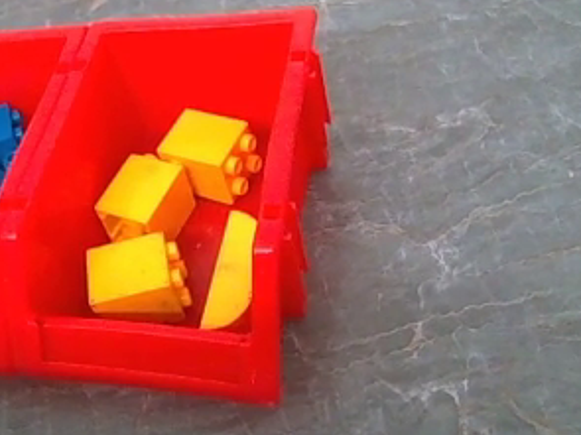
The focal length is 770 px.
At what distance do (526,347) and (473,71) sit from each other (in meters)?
0.17

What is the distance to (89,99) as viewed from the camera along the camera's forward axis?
37.4 cm

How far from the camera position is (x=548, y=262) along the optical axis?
360 mm

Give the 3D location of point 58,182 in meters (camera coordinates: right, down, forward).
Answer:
(-0.108, -0.016, 0.346)

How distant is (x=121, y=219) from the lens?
371 millimetres

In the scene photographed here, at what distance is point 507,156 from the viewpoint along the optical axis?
40.0cm

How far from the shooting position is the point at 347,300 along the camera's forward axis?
14.34 inches

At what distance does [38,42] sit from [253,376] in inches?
8.64

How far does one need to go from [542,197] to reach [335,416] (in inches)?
5.70

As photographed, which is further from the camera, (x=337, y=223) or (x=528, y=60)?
(x=528, y=60)

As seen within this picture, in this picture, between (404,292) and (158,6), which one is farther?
(158,6)

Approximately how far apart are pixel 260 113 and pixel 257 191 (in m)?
0.04

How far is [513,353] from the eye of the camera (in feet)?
1.10

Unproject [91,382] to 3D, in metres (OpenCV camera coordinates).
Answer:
(-0.095, 0.079, 0.357)

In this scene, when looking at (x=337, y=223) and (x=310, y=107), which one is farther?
(x=337, y=223)

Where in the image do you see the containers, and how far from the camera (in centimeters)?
(130, 345), 31.5 centimeters

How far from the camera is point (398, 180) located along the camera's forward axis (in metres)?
0.40

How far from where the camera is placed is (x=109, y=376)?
32.3 cm
